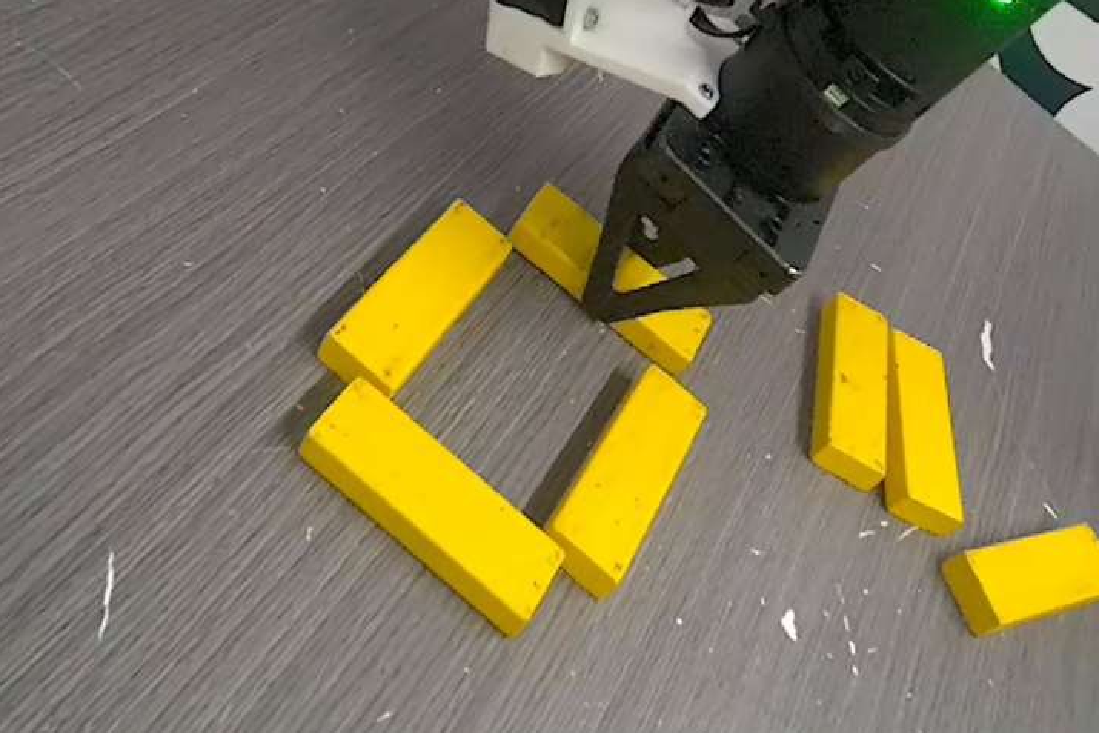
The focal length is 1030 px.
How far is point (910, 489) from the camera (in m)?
0.433
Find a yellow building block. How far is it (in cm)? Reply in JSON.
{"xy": [604, 517], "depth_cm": 35.6}
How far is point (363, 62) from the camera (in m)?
0.460
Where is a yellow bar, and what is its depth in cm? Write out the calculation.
Pixel: (923, 432)
Edge pixels: (903, 333), (928, 532)
Size in pixels = sqrt((928 - 903)**2 + (532 - 333)**2) = 201 px
True size ~ 9.3 cm
Depth = focal length * true size / size in pixels = 1030 * 9.3 / 201 = 47.7 cm
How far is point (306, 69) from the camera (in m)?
0.442
